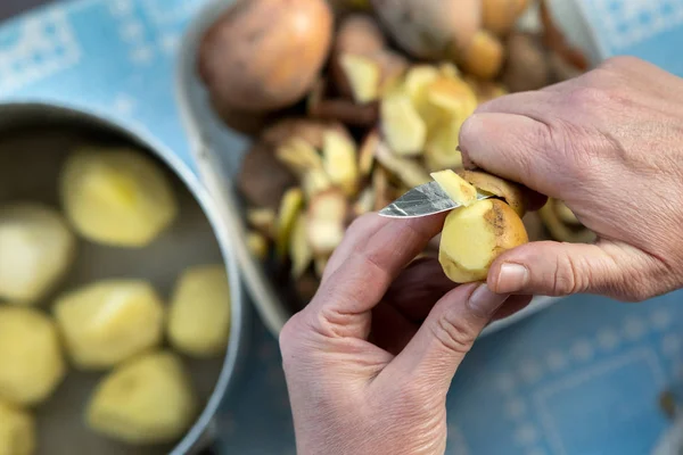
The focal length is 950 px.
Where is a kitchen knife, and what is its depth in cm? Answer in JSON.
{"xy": [424, 203], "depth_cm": 37.1}
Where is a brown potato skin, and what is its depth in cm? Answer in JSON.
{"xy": [498, 189], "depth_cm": 38.2}
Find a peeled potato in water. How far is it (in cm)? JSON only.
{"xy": [116, 197], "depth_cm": 53.3}
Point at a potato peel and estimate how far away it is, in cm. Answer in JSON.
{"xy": [342, 162], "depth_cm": 52.7}
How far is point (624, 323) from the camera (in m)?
0.588
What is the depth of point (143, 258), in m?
0.573
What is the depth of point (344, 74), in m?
0.539
